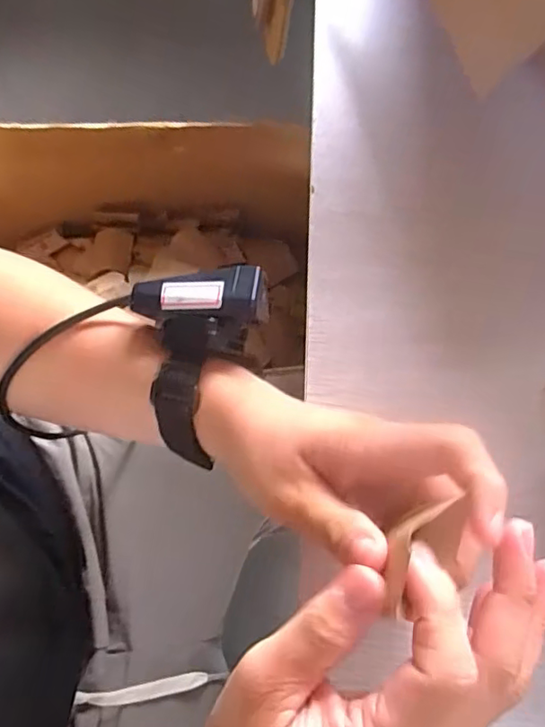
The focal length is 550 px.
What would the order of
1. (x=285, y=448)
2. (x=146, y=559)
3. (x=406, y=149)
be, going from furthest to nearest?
(x=146, y=559) → (x=406, y=149) → (x=285, y=448)

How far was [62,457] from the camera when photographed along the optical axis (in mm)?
491

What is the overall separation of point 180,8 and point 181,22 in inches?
1.45

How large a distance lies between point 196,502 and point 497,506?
36.4cm

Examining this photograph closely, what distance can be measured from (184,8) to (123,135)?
124.6 cm

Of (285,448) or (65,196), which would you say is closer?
(285,448)

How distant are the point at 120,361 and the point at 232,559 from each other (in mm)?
272

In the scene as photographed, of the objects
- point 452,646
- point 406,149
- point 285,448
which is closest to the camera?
point 452,646

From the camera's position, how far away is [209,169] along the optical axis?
846 mm

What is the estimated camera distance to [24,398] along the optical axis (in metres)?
0.34

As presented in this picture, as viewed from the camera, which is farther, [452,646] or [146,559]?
[146,559]

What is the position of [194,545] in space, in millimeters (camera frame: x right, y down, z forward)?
(-71, 168, 505)

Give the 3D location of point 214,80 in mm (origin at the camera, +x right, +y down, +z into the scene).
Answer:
(-187, -925, 1883)

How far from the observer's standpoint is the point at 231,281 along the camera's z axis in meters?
0.30

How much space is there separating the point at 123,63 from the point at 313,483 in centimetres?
200.1

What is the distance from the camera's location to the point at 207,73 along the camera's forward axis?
1.87 meters

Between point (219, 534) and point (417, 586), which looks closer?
point (417, 586)

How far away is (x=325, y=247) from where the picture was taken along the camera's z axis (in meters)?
0.39

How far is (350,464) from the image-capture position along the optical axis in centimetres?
23.7

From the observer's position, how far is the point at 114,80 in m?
1.91

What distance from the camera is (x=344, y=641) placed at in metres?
0.19

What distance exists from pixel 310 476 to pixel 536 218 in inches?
10.50

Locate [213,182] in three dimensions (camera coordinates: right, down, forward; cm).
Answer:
(-8.9, -27.4, 86.8)
